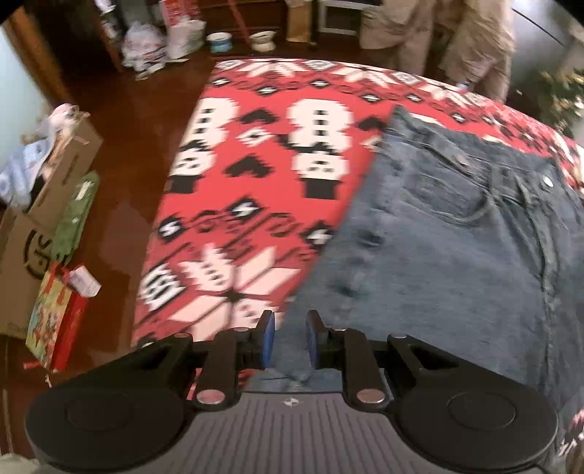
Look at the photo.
1. does pixel column 366, row 318 exceed 41 cm in distance from the camera
no
2. does pixel column 248, row 27 exceed 50 cm in distance from the camera
yes
3. In terms of distance to the camera, which is greater: pixel column 298, row 46 or pixel column 126, row 407?
pixel column 298, row 46
4. How far is pixel column 231, row 341 from me, looking through this camera?
8.9 cm
5. How far back from the lens is pixel column 513, row 265?
20.3 cm
6. Could you estimate how far pixel column 397, row 198 is from the camera?
21.7 cm
